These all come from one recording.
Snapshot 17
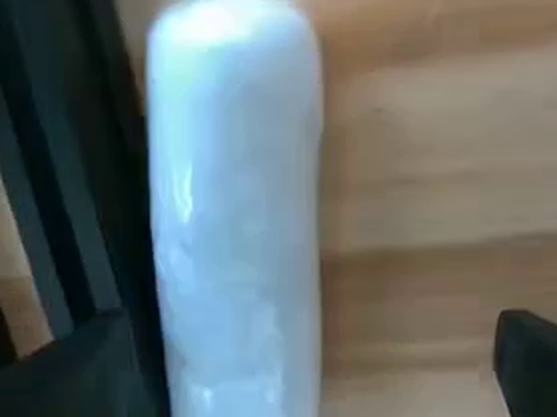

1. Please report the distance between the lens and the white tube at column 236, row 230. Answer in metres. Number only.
0.111
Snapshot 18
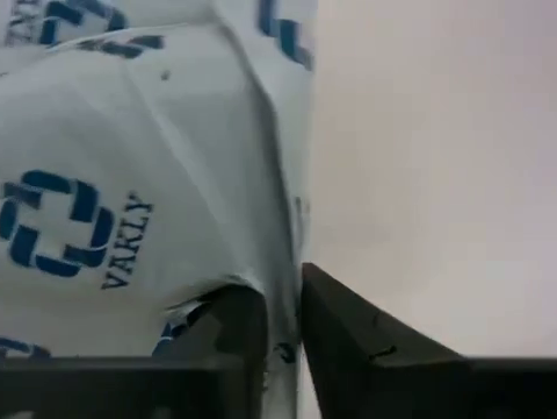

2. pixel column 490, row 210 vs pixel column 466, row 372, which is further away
pixel column 490, row 210
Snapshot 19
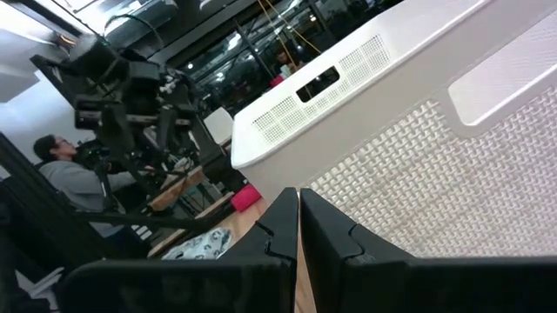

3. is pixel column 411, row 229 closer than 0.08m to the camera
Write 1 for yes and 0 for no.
0
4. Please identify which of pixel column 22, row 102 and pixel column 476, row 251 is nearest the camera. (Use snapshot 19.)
pixel column 476, row 251
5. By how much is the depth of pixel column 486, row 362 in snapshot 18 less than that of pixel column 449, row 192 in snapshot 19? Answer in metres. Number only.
0.140
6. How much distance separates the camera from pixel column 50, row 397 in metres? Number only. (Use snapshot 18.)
0.034
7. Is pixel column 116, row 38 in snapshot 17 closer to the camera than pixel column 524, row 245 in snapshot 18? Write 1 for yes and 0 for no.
1
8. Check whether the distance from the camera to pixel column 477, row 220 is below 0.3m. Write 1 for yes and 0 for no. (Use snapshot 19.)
1
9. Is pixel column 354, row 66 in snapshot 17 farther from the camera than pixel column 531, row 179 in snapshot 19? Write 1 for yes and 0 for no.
0
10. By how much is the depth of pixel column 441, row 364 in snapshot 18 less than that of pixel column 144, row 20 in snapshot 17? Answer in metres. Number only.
0.088
